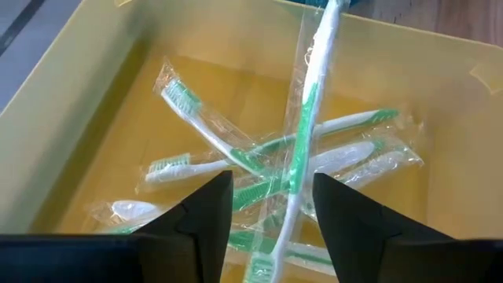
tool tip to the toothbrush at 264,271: 0.07 metres.
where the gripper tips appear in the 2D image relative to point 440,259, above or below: Above.
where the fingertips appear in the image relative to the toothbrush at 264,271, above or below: Above.
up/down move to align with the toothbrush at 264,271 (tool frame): Down: 0.06 metres.
